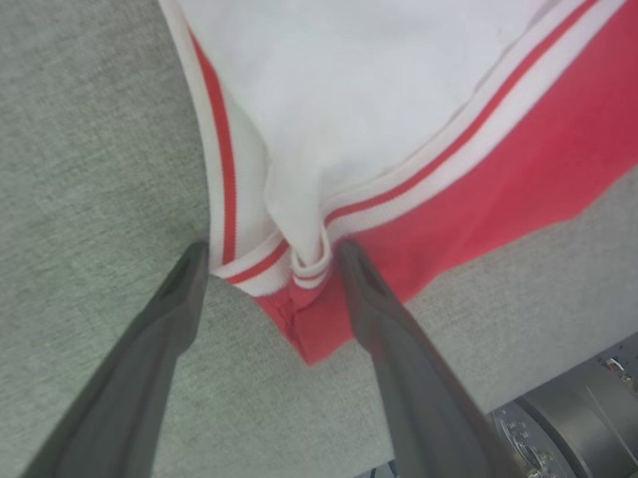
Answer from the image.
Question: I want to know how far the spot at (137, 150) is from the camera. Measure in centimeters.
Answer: 8.5

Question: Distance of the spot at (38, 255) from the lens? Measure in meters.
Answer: 0.087

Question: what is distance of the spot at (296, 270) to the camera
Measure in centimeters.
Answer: 10.0

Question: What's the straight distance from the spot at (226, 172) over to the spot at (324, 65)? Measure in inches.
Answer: 1.6

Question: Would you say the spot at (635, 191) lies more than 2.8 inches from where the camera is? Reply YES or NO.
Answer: YES.

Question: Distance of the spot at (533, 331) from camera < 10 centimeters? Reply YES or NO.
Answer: NO.

